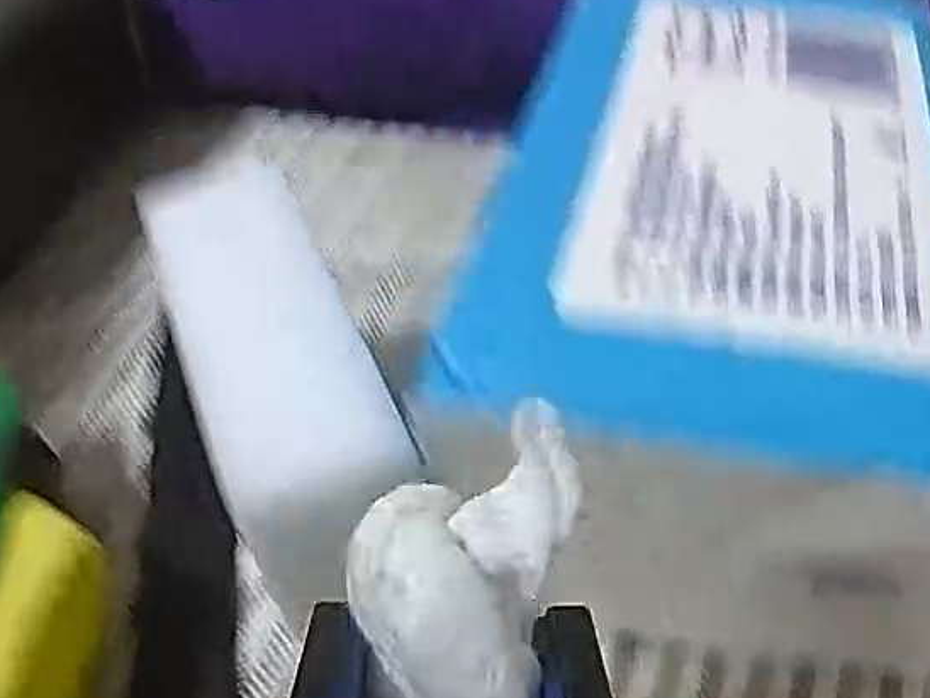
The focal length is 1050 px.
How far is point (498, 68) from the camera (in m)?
0.285
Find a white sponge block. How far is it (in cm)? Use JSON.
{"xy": [270, 355], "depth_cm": 16.8}
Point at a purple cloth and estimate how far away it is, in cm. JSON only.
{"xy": [420, 4], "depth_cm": 28.6}
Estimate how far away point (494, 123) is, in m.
0.298
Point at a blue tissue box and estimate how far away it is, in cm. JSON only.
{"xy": [745, 270], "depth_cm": 16.0}
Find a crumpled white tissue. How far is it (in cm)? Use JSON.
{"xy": [457, 661], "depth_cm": 10.9}
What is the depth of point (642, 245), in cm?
16.6
